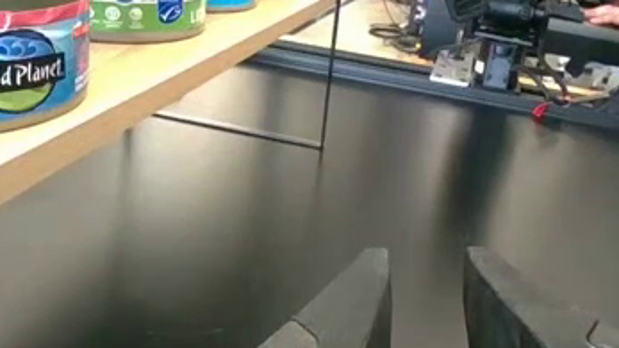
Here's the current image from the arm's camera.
If you stretched a string from pixel (x=91, y=329) straight to pixel (x=598, y=275), how long would it be? 346 millimetres
In the actual world, pixel (x=314, y=13) is how far from pixel (x=270, y=86)? 295 millimetres
Compute the norm of the vector from pixel (x=398, y=198) to pixel (x=518, y=33). 327 millimetres
Is the distance from the camera to pixel (x=598, y=275) greater than the distance to pixel (x=398, y=198)? Answer yes or no. no
How far away does pixel (x=270, y=86) sit from the point where this was shot? 732 millimetres
Need depth of pixel (x=314, y=13) from the camera. 442 millimetres
In this picture, how far from the camera is pixel (x=518, y=33)? 689 millimetres
